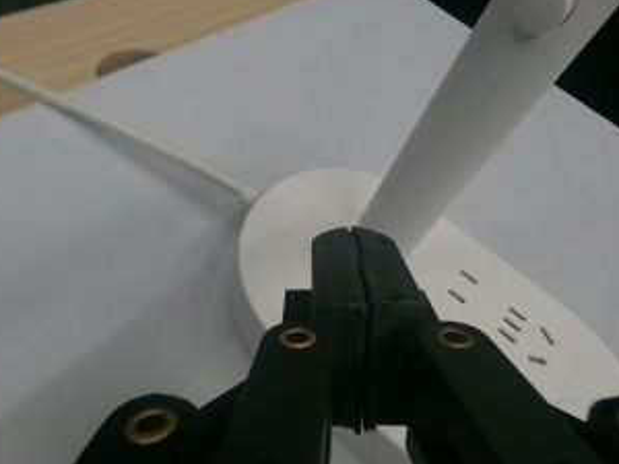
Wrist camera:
Prompt: What's the distance to the surface at (209, 95) from the camera position? Spell it out.
Response: Ten inches

Prompt: The surface at (580, 229) and the surface at (485, 139): which of them is farther from the lens?
Response: The surface at (580, 229)

Prompt: In three-dimensional space, how far apart are the surface at (209, 95) and the surface at (485, 139)? Spell it out.
Response: Seven inches

Prompt: Depth reading at the surface at (347, 328)? Spell it out.
Response: Three inches

Prompt: How far from the camera would you say the surface at (504, 81) is? Spell it out.
Response: Four inches

Prompt: How far back from the lens is the surface at (106, 118)? Spell it out.
Response: Nine inches

Prompt: Not the pixel distance, the real one: how far is the surface at (50, 240) from the surface at (106, 118)? Spell it out.
Response: Three inches

Prompt: Quick one: depth of the surface at (50, 240)? Spell it out.
Response: Seven inches

